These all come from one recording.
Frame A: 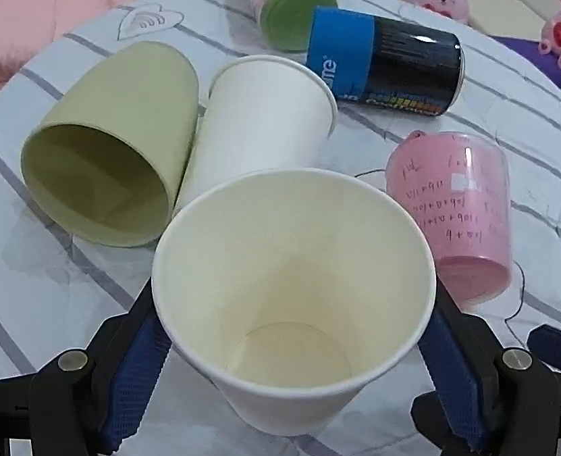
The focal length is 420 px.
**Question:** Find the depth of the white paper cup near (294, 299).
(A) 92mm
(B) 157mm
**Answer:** B

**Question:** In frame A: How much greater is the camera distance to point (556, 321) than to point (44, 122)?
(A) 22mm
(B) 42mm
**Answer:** B

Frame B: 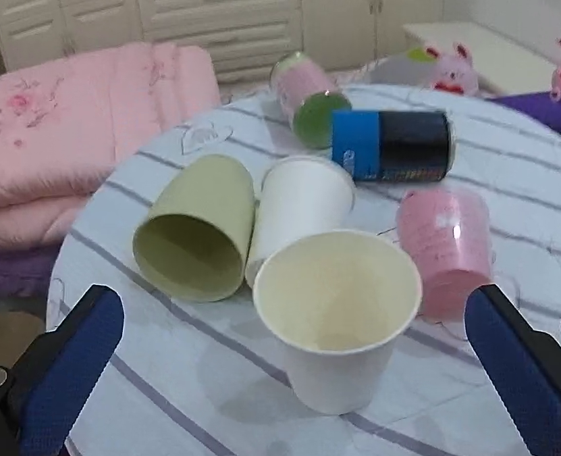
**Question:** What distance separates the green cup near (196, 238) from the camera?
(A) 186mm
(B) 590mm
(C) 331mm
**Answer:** C

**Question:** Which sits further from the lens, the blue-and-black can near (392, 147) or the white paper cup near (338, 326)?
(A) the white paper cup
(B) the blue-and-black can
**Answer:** B

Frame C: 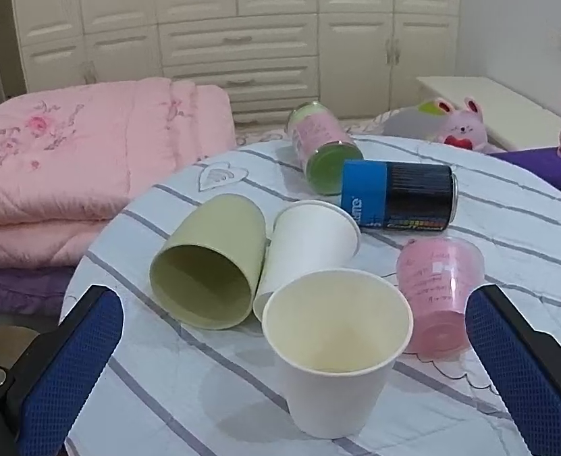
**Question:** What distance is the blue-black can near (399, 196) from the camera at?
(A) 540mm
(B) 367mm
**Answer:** B

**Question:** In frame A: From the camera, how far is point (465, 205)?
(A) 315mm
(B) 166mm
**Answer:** B

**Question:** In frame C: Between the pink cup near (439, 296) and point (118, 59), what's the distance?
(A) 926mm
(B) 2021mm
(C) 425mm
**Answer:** B

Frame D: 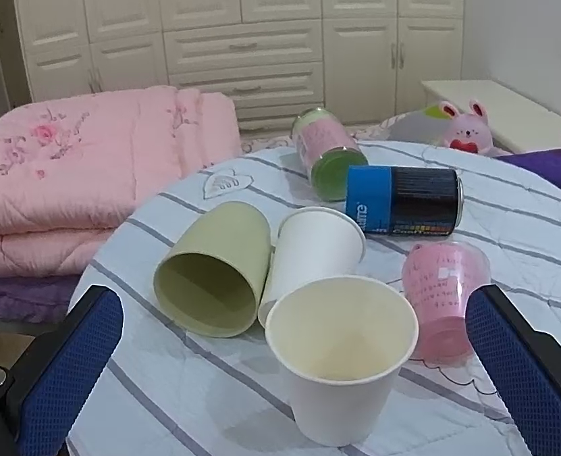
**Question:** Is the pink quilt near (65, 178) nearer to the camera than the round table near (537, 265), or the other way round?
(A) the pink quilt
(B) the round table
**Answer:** B

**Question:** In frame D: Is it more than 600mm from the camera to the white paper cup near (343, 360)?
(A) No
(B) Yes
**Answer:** A

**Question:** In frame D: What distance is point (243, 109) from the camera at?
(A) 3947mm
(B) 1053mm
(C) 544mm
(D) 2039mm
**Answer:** D

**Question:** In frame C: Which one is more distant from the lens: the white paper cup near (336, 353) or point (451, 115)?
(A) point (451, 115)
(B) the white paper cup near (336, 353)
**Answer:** A

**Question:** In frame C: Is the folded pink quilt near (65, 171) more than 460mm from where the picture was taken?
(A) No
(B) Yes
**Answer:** B

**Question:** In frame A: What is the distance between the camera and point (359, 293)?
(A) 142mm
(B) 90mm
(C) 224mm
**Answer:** A

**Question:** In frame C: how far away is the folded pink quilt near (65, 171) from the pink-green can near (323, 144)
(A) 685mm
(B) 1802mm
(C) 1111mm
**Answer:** A

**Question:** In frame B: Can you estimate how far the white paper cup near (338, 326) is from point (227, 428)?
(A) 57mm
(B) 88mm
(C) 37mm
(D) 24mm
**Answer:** B

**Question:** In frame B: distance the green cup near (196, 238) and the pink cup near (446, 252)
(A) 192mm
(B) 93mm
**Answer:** A

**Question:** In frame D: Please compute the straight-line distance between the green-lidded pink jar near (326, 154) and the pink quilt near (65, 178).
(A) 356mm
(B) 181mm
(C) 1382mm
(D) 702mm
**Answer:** D

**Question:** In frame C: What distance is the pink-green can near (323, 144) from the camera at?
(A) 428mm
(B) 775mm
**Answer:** A

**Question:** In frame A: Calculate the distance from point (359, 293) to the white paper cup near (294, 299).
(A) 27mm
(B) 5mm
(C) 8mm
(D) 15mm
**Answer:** A

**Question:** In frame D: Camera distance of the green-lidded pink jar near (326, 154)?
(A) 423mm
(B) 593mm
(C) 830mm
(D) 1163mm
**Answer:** A

